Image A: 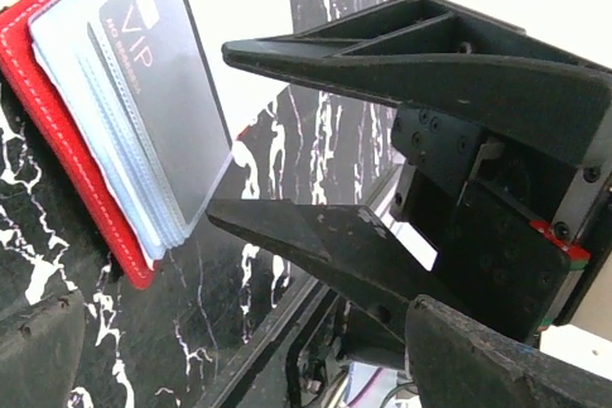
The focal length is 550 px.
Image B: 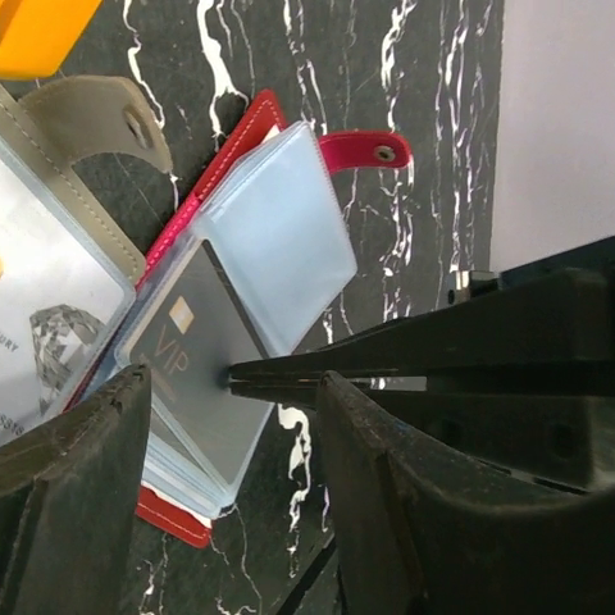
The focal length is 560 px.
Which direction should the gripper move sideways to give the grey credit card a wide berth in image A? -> Right.
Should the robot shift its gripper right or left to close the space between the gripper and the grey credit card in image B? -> Left.
